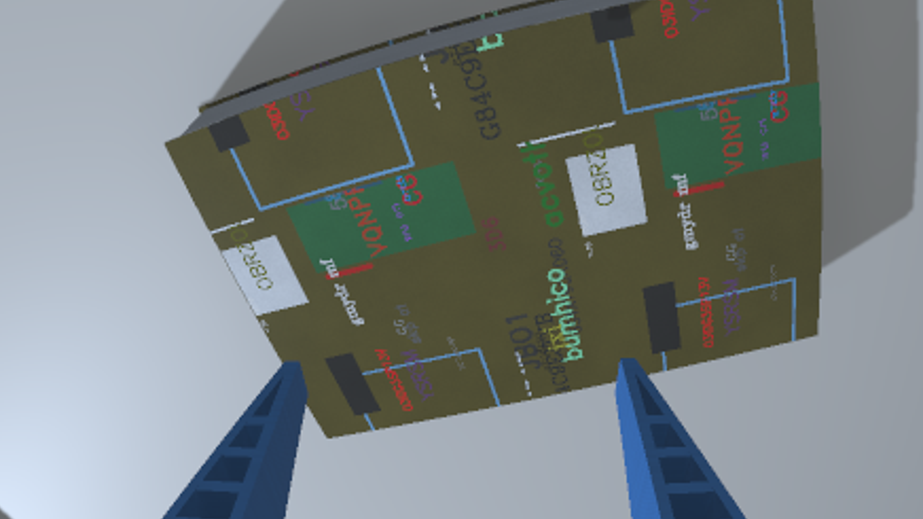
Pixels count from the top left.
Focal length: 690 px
Distance the end effector must still advance to draw level with the book at column 528, row 195?
5.9 centimeters
What is the separation between the fingertips and point column 350, row 388?
9.1 centimeters
Say the depth of point column 875, row 22.
18.6 centimeters
